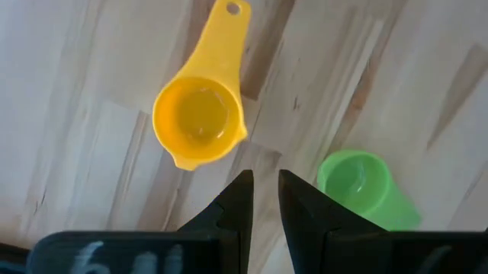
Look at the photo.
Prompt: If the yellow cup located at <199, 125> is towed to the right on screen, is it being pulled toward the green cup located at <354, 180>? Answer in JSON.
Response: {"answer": "yes"}

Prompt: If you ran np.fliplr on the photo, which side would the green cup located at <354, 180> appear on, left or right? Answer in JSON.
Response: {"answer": "left"}

